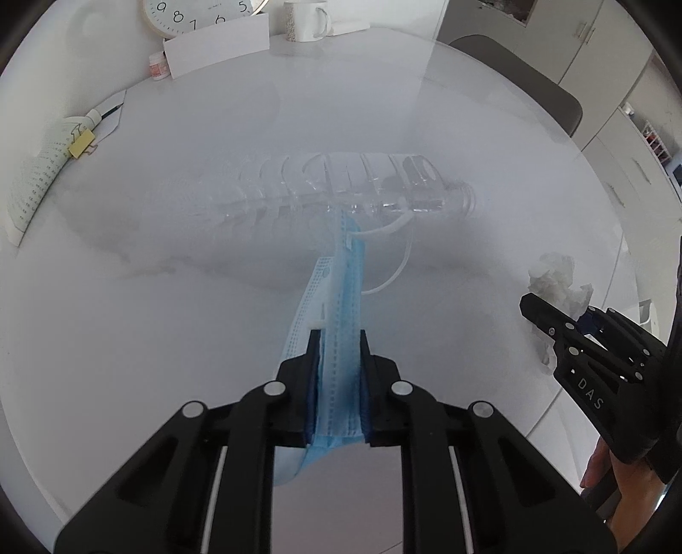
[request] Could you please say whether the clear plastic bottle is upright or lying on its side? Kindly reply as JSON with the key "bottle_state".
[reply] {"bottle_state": "lying on its side"}
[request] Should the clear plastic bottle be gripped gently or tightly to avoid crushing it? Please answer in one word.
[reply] Gently
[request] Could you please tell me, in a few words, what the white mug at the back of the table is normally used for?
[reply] Holding hot drinks
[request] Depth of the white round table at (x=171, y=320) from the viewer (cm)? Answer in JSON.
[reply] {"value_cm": 16.8}
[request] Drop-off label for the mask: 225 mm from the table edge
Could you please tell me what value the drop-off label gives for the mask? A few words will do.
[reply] 225 mm
